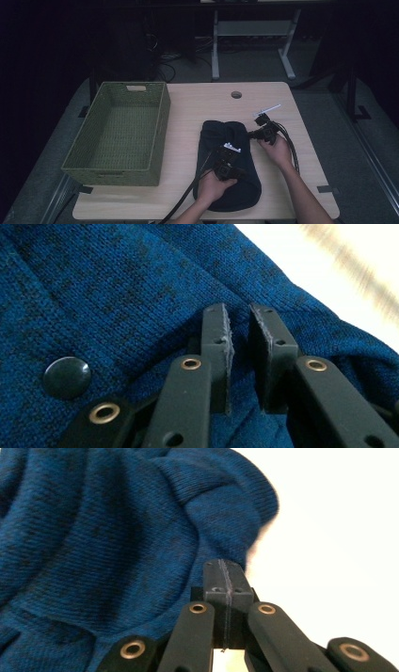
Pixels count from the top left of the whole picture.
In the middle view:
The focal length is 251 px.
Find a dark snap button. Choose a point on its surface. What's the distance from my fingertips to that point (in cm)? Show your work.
Where the fingertips would meet: at (237, 326), depth ~ 11.4 cm
Dark snap button: at (66, 376), depth ~ 7.8 cm
Forward = object depth - fingertip depth = 7.8 - 11.4 = -3.6 cm
Right of the fingertips ~ -5.6 cm
Down from the fingertips ~ 1.4 cm
Distance = sqrt(forward**2 + right**2 + down**2) = sqrt((-3.6)**2 + (-5.6)**2 + 1.4**2) = 6.8 cm
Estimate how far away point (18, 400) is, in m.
0.07
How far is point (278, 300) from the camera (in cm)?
12.4
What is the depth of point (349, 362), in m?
0.13
